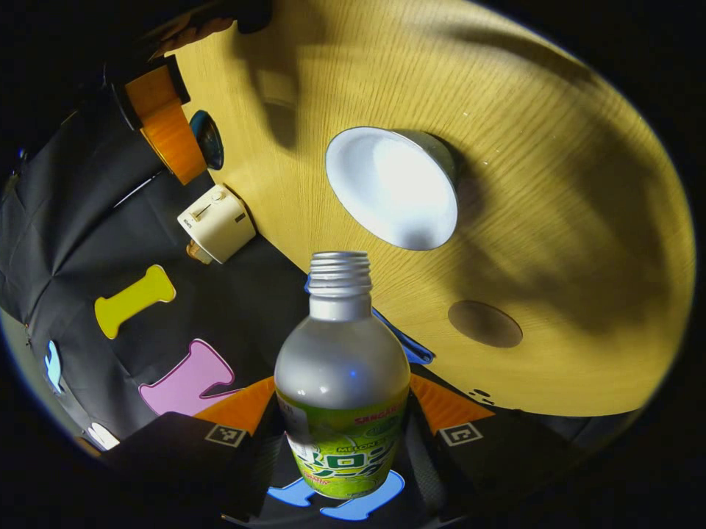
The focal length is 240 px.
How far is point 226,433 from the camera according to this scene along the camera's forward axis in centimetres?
5.4

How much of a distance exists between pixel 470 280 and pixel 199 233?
57.8 cm

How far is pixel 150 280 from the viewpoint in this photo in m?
0.513

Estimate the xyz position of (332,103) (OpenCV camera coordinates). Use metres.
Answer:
(-0.014, -0.141, 0.141)

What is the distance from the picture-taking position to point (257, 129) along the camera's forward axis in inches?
9.85

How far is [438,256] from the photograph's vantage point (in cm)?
20.8

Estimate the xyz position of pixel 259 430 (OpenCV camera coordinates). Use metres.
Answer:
(-0.035, 0.072, 0.063)

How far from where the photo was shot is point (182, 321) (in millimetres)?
479

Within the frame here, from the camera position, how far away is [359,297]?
0.089 m

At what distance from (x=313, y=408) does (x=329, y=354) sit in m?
0.026

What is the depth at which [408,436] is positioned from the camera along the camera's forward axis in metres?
0.074

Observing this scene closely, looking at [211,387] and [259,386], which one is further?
[211,387]

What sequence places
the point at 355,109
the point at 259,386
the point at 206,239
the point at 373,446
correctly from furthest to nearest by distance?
the point at 206,239
the point at 355,109
the point at 259,386
the point at 373,446

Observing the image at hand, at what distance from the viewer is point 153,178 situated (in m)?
0.524

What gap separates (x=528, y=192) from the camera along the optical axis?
0.098 metres

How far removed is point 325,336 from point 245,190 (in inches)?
21.04

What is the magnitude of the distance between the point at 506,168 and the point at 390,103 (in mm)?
80

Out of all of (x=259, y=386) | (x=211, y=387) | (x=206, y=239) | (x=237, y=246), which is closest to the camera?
(x=259, y=386)

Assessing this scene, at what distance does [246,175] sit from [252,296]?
353 mm

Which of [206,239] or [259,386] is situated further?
[206,239]

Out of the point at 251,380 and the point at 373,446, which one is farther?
the point at 251,380

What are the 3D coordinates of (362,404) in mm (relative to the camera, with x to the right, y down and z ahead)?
(4, 58, 72)

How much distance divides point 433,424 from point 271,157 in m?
0.363
